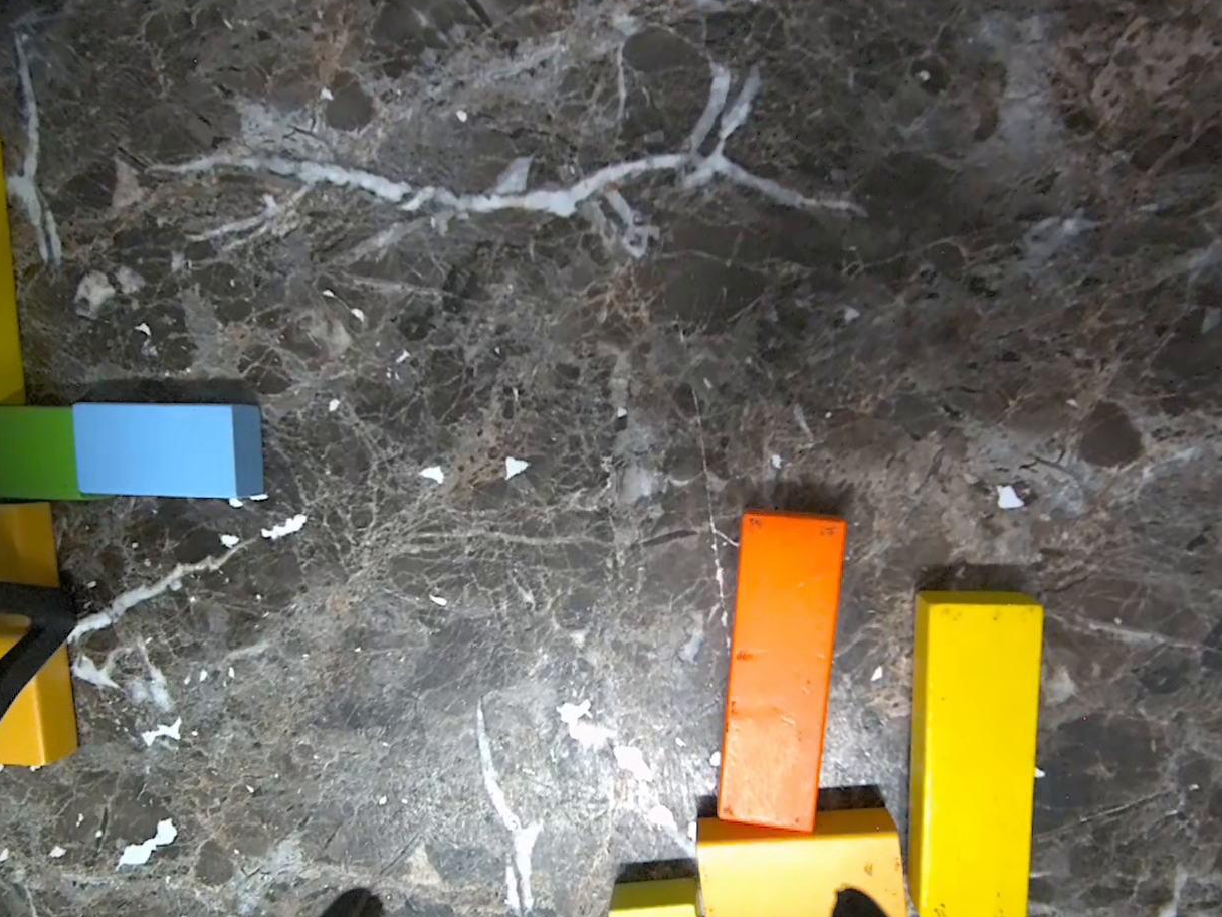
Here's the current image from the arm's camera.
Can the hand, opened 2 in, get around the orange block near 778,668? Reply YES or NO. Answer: YES
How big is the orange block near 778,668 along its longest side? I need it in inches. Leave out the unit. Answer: 3.5
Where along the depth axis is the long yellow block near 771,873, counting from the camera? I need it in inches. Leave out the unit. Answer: 8.2
